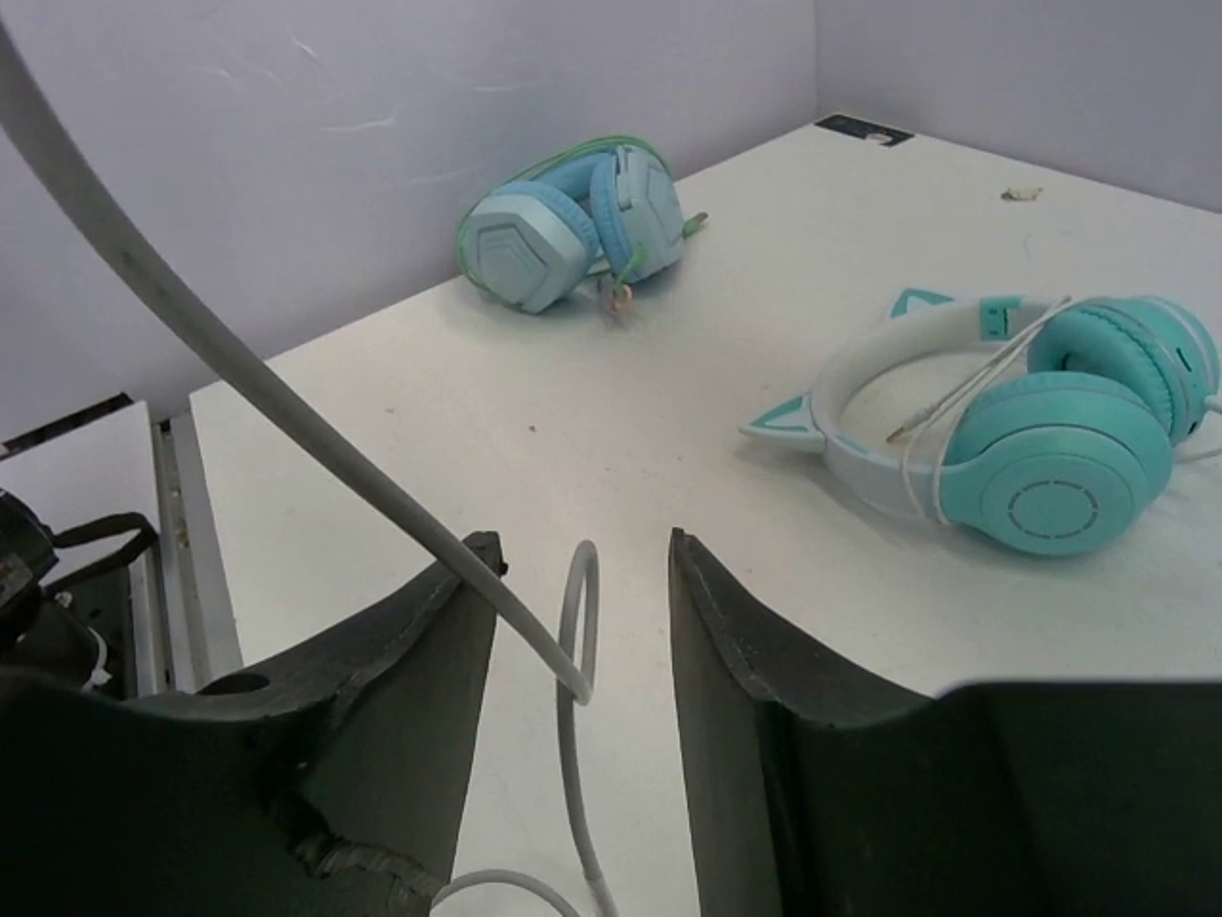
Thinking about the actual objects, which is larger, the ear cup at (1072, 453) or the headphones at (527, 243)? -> The headphones.
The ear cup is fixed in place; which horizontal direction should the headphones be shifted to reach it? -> Right.
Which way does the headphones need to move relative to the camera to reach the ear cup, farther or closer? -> Closer.
